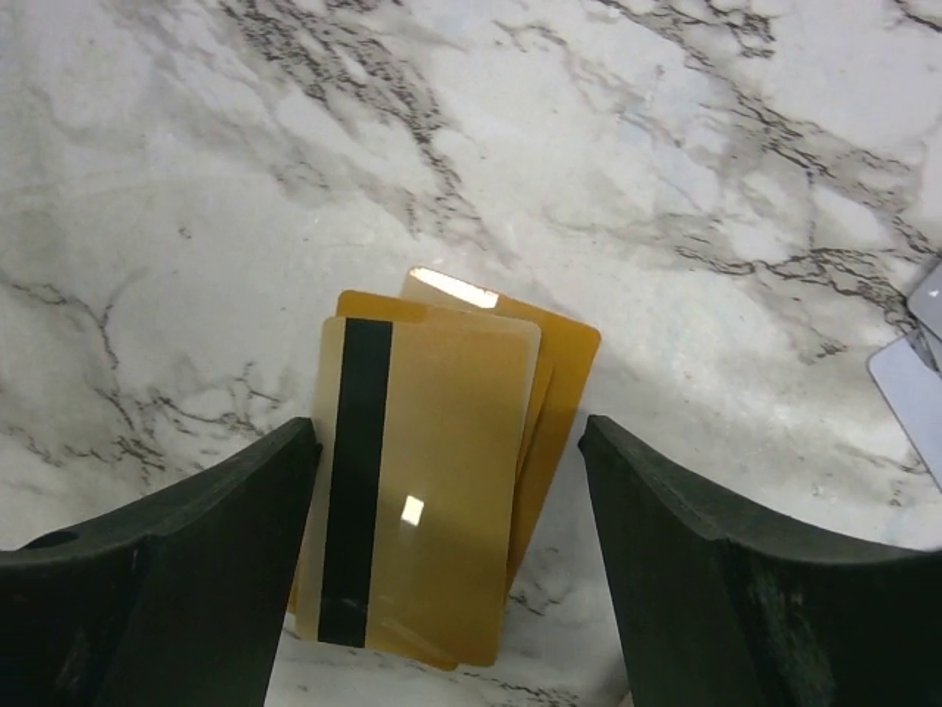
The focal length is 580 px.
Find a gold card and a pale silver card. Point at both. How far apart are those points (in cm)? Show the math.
Gold card: pixel (420, 404), depth: about 14.0 cm
Pale silver card: pixel (910, 386), depth: about 15.1 cm
Gap across the image: about 12.8 cm
Depth gap = 15.1 - 14.0 = 1.1 cm
Straight-line distance = sqrt(gap across the image^2 + depth gap^2) = sqrt(12.8^2 + 1.1^2) = 12.8 cm
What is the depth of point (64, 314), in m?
0.155
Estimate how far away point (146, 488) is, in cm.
15.5
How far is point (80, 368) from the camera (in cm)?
15.5
